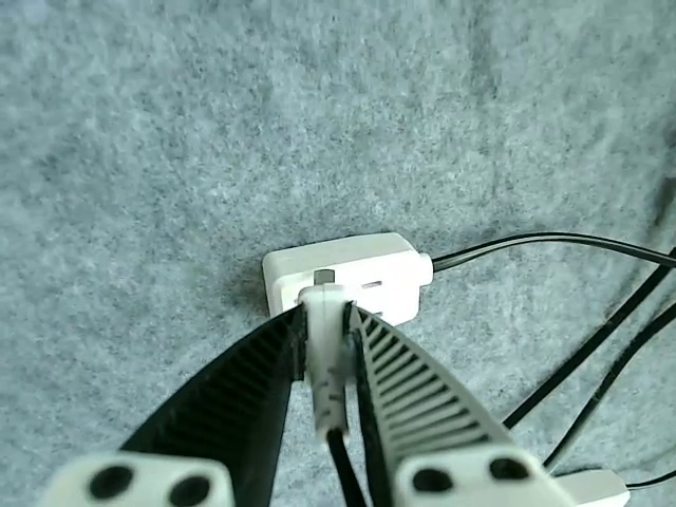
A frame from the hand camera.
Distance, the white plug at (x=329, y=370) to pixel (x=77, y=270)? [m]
Looks like 0.080 m.
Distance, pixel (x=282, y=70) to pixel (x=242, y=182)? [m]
Looks like 0.034 m.
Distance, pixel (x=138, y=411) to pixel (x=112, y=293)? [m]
Looks like 0.049 m.
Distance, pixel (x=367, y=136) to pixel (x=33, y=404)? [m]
Looks like 0.139 m.
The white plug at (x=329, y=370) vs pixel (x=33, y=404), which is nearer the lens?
Should be the white plug at (x=329, y=370).
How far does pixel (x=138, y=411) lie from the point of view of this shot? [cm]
17.0 cm, roughly.
